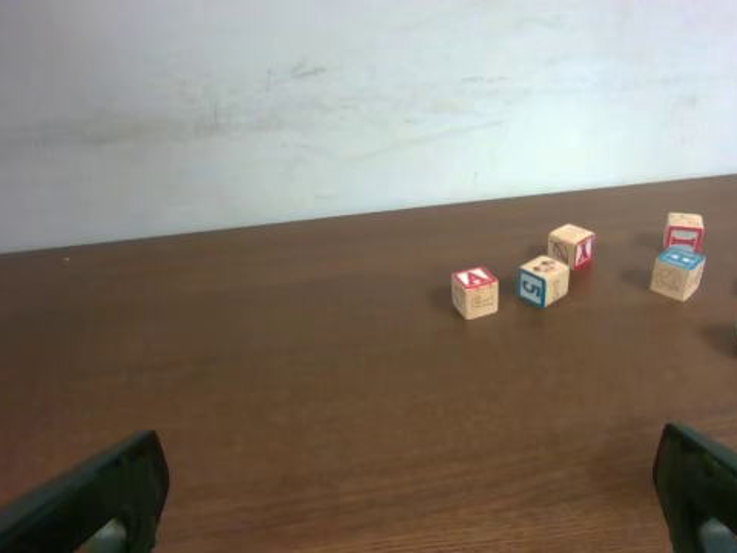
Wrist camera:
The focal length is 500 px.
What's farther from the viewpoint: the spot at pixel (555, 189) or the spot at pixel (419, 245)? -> spot at pixel (555, 189)
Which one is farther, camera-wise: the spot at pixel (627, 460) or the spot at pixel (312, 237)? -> spot at pixel (312, 237)
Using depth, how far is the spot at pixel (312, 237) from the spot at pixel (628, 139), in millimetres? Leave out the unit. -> 409
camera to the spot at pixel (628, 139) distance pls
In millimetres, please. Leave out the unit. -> 593
